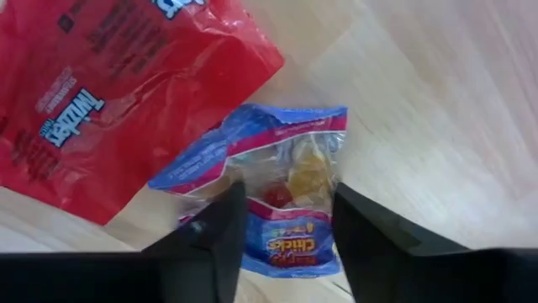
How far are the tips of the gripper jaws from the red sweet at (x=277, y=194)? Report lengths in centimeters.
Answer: I'd put it at 1.3 cm.
